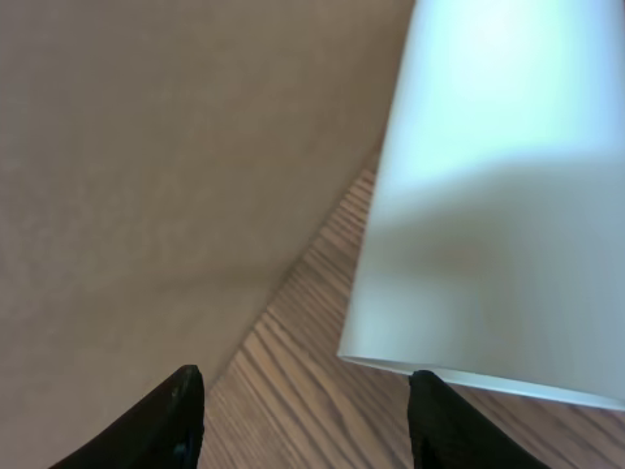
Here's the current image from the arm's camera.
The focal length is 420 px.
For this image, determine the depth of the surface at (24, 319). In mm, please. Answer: 159 millimeters
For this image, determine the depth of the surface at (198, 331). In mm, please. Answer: 220 millimeters
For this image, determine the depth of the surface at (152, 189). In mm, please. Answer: 164 millimeters
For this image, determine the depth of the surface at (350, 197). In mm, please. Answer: 232 millimeters
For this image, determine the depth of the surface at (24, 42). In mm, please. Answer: 118 millimeters
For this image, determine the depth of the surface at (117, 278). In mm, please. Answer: 175 millimeters
